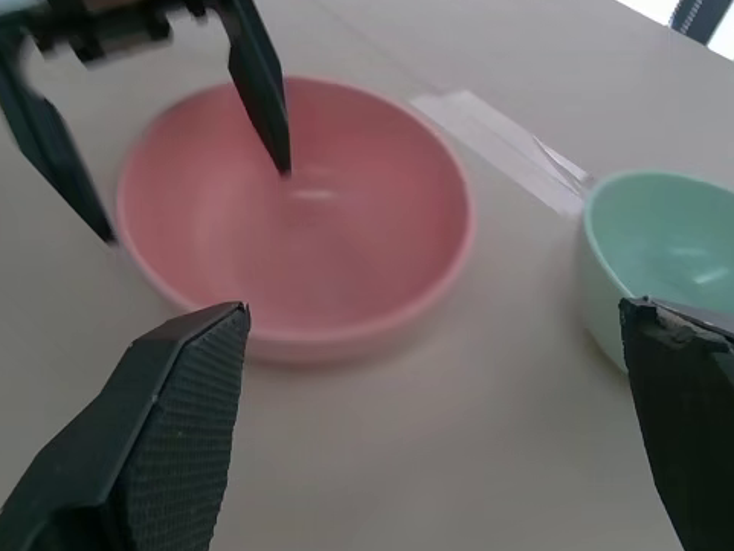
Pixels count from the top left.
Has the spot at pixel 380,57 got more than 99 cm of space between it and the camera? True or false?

false

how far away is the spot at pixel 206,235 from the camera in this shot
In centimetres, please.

Depth: 27.4 cm.

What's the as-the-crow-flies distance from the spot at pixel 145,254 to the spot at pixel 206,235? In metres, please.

Approximately 0.044 m.

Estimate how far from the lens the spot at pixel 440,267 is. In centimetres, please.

26.0 cm or so.

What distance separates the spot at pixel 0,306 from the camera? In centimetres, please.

I'd estimate 24.3 cm.

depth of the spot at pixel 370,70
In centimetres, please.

About 44.7 cm.

